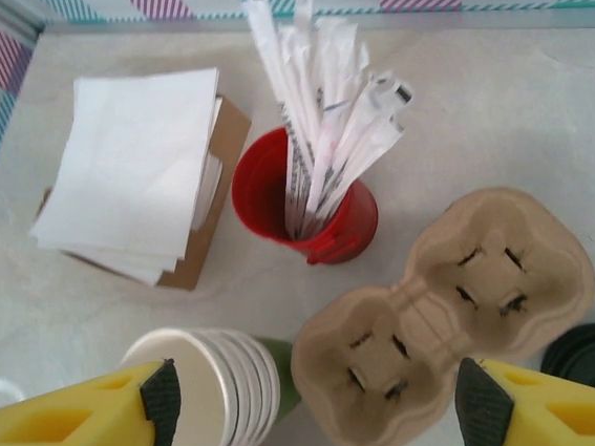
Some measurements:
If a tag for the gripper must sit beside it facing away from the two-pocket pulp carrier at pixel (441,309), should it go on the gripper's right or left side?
left
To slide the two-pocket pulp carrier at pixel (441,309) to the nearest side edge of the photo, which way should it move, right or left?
right
